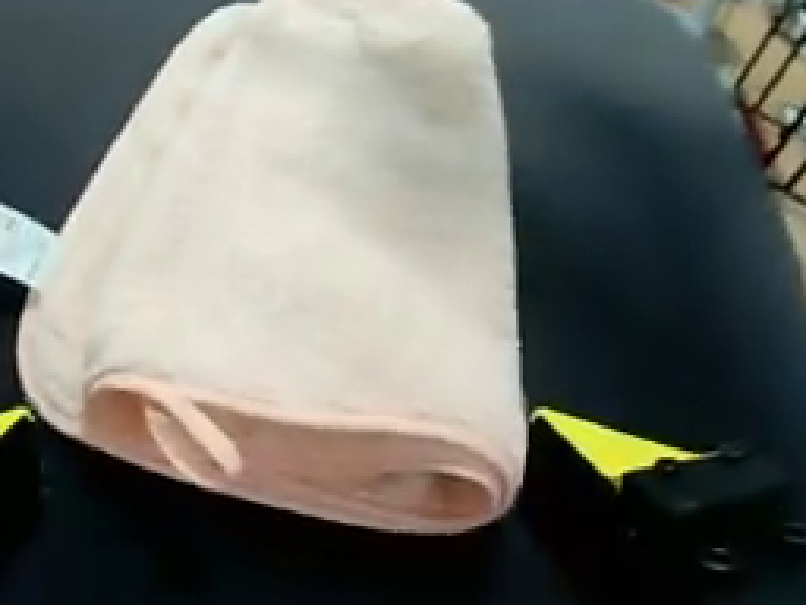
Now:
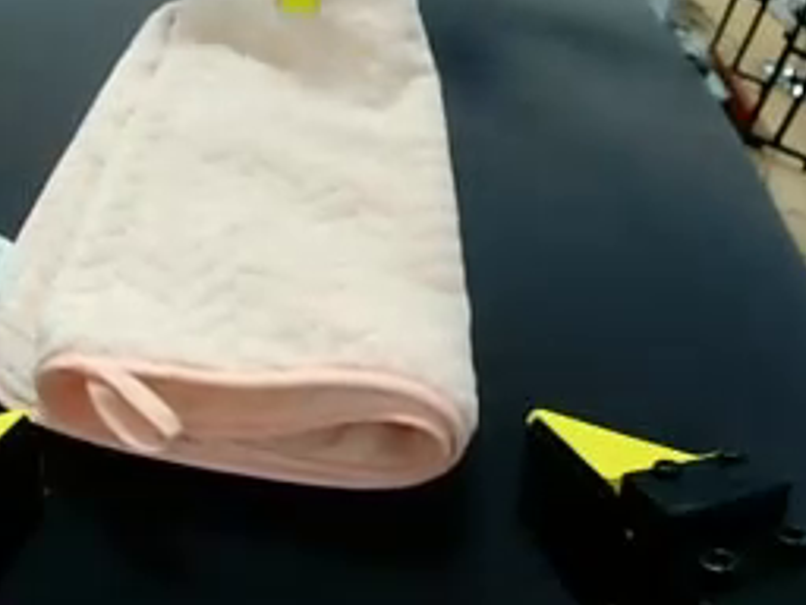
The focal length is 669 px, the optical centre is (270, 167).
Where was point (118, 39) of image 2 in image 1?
[178, 19]
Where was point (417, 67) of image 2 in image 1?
[484, 102]
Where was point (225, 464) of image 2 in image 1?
[273, 499]
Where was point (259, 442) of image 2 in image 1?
[306, 479]
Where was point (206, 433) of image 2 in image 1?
[260, 467]
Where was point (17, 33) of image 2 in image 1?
out of view
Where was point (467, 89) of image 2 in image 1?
[524, 116]
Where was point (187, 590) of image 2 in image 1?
out of view
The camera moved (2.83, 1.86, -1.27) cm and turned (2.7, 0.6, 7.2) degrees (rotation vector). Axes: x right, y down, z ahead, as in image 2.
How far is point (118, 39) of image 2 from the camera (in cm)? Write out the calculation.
In image 1: (178, 19)
Lens distortion: small
Without the rotation = (178, 19) rotated by (-2.7, -0.6, -7.2) degrees = (156, 64)
Disparity in x = 156 - 118 = 38 px
Pixels from centre = 156 - 270 = -114 px
Depth = (focal length * move right - pixels from centre * move ahead) / disparity = (669 * 2.83 - (-114) * (-1.27)) / 38 = (1893.27 - 144.78) / 38 = 1748.49 / 38 = 46.0 cm
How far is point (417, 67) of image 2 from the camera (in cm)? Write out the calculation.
In image 1: (484, 102)
Lens distortion: too large to triangulate
Depth ≈ 38.4 cm
